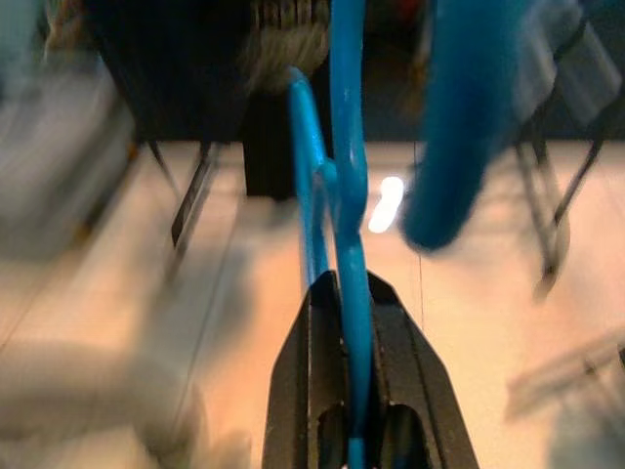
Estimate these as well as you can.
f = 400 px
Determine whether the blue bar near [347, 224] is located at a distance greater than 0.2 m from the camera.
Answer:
no
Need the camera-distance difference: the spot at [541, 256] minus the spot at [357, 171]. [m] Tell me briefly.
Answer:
0.830 m more distance.
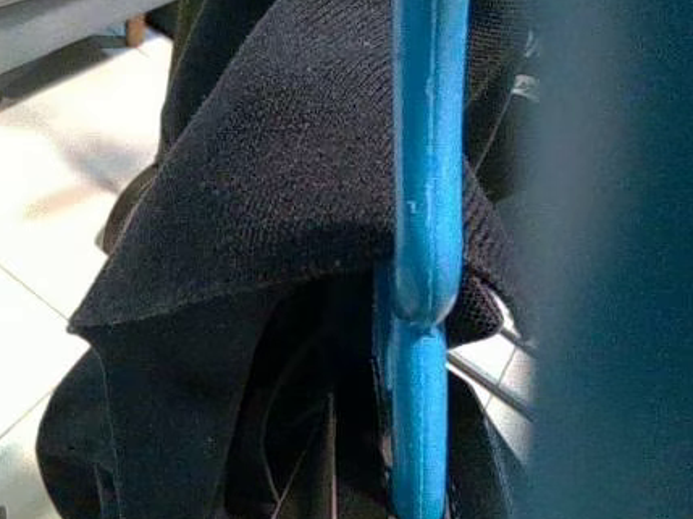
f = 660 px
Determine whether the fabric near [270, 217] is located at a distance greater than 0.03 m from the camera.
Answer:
yes
